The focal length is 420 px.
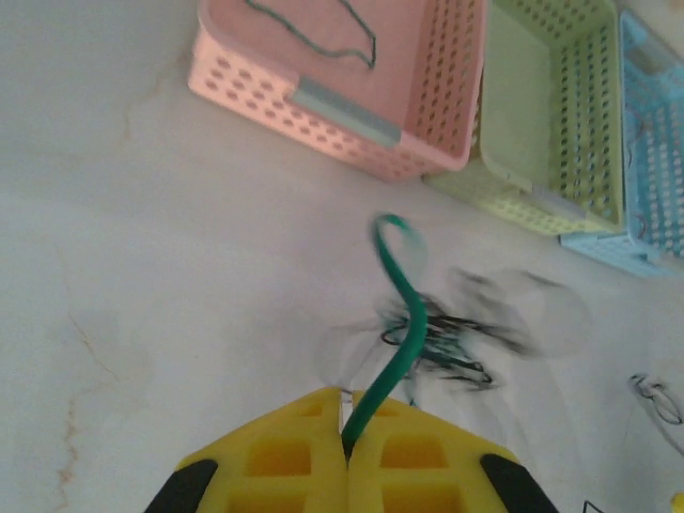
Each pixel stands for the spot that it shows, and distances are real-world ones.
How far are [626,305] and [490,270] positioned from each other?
10.58 inches

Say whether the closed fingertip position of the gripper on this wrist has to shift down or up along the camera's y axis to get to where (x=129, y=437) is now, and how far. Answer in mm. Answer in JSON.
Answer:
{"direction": "down", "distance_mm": 76}

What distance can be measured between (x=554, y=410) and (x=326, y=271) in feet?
1.02

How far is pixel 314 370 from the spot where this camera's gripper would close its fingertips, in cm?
23.4

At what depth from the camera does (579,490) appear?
0.46 m

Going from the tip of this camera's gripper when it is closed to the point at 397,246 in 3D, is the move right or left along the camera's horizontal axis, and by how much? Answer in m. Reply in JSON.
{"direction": "right", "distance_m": 0.047}

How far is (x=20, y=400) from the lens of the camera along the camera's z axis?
23.0 centimetres

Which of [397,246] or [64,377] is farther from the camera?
[397,246]

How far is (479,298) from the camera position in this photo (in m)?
0.42

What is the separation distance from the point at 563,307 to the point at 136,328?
45.2cm

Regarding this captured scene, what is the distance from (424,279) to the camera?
0.39 metres

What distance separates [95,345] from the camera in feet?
0.82

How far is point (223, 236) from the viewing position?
30.1cm

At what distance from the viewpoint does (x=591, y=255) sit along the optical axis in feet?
1.71

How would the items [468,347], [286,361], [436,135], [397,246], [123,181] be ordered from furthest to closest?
[468,347], [397,246], [436,135], [286,361], [123,181]

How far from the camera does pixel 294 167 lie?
1.107 feet

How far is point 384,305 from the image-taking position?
0.36m

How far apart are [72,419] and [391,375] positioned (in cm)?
24.6

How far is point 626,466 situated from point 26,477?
0.60 metres

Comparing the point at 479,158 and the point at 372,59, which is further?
the point at 372,59

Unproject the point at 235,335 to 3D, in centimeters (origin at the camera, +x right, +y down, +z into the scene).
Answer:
(-7.5, 5.5, 29.5)

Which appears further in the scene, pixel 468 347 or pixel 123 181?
pixel 468 347

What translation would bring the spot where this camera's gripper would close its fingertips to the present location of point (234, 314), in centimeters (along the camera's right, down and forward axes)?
(-7.8, 0.7, 20.3)

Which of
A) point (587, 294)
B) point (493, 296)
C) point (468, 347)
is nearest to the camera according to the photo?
point (468, 347)

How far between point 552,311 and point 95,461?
454 millimetres

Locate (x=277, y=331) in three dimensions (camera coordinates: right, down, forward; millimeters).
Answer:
(-48, 56, 310)

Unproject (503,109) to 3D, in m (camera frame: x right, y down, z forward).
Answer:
(0.186, -0.169, 0.483)
